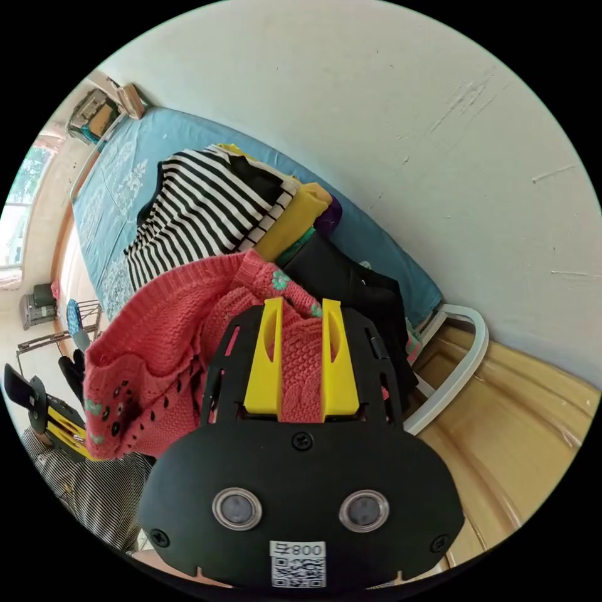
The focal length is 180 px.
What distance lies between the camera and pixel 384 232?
1.382 feet

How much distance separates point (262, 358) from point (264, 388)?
0.015 metres

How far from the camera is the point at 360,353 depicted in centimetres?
8.0

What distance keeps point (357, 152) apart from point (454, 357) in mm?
531

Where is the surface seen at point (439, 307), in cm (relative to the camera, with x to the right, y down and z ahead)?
(41.0, 0.6, 44.0)

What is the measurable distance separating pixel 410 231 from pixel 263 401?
1.427 feet

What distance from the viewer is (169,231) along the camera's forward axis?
234mm

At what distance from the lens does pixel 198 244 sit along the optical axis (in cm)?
22.4

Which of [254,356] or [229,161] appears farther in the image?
[229,161]

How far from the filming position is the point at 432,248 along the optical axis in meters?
0.321

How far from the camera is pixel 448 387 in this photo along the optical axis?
0.243m

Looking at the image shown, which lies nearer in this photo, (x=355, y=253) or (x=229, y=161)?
(x=229, y=161)

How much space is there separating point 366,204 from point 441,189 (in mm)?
223

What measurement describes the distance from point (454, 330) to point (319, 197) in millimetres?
522

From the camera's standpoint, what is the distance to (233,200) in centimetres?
19.5

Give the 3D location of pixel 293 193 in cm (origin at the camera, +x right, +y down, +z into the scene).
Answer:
(-1.5, -15.8, 21.8)

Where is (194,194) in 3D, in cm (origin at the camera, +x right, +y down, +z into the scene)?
(-16.6, -16.8, 20.4)

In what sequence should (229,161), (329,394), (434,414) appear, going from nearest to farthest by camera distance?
1. (329,394)
2. (229,161)
3. (434,414)

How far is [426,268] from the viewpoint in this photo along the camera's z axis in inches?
15.67

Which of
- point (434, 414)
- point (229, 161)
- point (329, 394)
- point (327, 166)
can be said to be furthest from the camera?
point (327, 166)

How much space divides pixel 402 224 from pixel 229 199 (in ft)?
1.195

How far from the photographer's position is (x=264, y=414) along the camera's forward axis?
0.190 ft

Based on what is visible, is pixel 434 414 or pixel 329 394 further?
pixel 434 414
